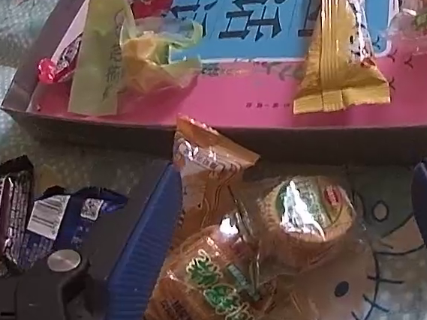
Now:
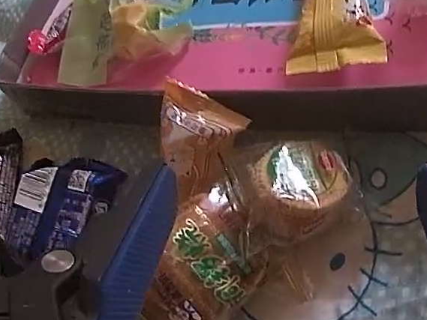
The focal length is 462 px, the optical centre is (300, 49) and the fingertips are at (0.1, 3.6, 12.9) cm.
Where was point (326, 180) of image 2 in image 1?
[332, 214]
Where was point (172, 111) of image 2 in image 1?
[184, 146]
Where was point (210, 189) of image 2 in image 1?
[221, 221]
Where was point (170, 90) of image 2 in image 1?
[182, 126]
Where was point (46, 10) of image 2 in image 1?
[55, 38]
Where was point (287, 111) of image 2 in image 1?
[294, 148]
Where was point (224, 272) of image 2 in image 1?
[235, 299]
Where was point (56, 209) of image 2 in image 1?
[69, 236]
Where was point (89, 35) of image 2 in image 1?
[99, 66]
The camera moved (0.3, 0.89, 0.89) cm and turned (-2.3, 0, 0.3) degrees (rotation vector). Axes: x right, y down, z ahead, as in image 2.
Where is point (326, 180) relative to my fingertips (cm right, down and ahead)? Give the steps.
Match in image 1: (332, 214)
Lens distortion: too large to triangulate
Depth ≈ 16.0 cm
Right of the camera ≈ 0.9 cm
Down from the camera ≈ 4.7 cm
From the fingertips = (right, down, depth) - fingertips = (0.9, 4.7, 16.0) - (0.1, 3.6, 12.9) = (0.8, 1.1, 3.1) cm
Between the fingers? no
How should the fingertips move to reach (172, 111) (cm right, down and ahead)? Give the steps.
Match in image 1: (184, 146)
Lens distortion: too large to triangulate
Depth ≈ 18.2 cm
Right of the camera ≈ -5.2 cm
Down from the camera ≈ 2.5 cm
From the fingertips = (right, down, depth) - fingertips = (-5.2, 2.5, 18.2) - (0.1, 3.6, 12.9) = (-5.3, -1.1, 5.3) cm
Between the fingers? no
